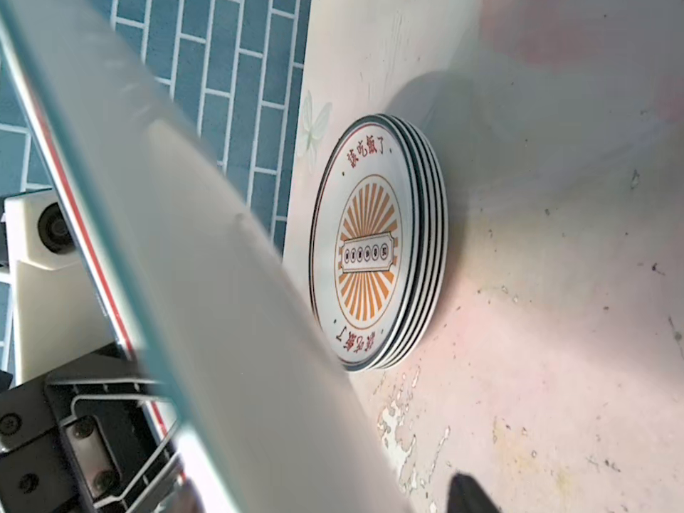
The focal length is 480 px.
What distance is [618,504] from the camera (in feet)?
0.700

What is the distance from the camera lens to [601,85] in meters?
0.232

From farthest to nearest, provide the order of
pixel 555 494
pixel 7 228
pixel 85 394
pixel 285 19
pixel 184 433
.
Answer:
pixel 285 19 > pixel 555 494 > pixel 7 228 > pixel 85 394 > pixel 184 433

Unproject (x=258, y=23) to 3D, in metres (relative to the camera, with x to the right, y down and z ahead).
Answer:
(-0.123, -0.320, 0.679)

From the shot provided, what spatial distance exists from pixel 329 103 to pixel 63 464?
455 millimetres

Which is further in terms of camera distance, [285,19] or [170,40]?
[285,19]

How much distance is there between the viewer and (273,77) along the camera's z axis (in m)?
0.695

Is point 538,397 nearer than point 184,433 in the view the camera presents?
No

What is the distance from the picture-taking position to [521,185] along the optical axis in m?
0.274

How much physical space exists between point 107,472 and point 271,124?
58.4 cm

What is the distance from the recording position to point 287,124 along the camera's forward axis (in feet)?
2.331

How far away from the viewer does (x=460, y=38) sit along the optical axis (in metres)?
0.332

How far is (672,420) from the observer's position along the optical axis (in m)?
0.195

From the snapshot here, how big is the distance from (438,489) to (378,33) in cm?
36.4

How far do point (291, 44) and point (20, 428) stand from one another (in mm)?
641

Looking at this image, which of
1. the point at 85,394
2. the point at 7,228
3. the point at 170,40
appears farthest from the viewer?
the point at 170,40

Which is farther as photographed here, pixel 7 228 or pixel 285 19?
pixel 285 19

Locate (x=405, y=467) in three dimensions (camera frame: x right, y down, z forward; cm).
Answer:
(4.5, 14.2, 36.1)

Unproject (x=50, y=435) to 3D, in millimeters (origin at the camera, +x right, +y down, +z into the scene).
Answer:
(-106, 60, 172)

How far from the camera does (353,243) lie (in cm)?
39.7

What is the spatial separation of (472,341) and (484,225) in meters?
0.066

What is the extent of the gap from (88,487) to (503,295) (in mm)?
220

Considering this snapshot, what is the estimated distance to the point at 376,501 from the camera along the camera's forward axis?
0.063 metres
